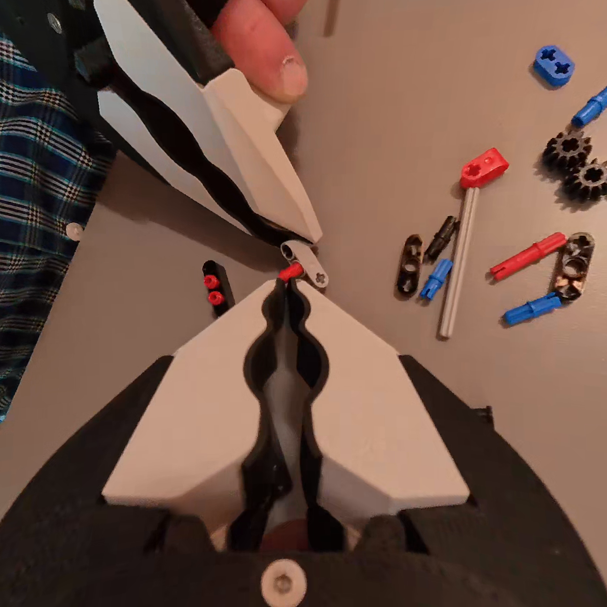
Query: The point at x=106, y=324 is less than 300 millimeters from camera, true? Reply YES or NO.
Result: YES
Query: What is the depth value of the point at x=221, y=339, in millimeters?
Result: 99 millimeters
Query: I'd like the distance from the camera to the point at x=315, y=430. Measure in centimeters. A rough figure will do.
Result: 7 centimeters
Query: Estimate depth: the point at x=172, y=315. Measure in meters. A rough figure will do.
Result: 0.18 meters
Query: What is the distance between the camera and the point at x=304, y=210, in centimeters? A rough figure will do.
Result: 14 centimeters
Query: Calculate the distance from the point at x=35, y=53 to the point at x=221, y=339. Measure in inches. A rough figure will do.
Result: 6 inches
